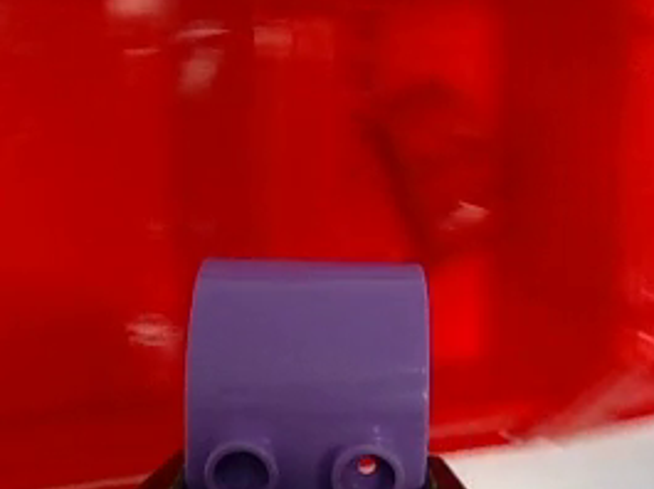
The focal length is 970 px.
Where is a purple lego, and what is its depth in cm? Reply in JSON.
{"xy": [307, 472], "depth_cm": 12.0}
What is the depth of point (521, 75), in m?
0.338
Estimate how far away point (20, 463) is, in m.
0.258
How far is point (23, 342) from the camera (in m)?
0.287
